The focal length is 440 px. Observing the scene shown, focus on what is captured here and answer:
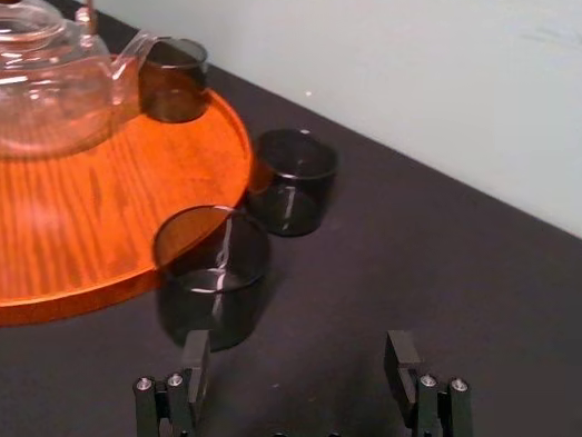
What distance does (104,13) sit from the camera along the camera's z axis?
62.4 cm

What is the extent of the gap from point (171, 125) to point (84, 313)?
8.69 inches

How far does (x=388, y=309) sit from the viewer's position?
0.300 m

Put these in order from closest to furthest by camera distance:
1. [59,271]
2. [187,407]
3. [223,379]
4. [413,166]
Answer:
[187,407] → [223,379] → [59,271] → [413,166]

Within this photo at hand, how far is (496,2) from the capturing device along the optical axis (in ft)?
1.186

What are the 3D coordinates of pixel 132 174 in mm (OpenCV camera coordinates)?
(-130, -37, 358)

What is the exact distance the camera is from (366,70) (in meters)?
0.453

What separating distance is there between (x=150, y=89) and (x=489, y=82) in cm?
31.0

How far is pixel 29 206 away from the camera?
311 millimetres

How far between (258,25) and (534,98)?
0.974 feet

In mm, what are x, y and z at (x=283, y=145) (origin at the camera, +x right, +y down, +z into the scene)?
(-6, -59, 351)

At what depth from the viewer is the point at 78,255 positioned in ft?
0.940

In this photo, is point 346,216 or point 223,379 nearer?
point 223,379

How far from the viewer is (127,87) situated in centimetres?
38.3

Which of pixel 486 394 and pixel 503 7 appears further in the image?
pixel 503 7

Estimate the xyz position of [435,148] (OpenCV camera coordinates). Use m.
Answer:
(0.149, -0.073, 0.453)

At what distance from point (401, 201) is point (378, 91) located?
131 mm

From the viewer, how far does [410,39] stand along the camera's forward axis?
0.414 metres

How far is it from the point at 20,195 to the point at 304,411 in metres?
0.254

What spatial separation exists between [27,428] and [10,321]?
0.208 feet

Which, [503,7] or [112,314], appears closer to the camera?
[112,314]

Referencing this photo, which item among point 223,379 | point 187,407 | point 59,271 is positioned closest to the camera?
point 187,407

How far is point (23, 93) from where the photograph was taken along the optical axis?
1.036ft
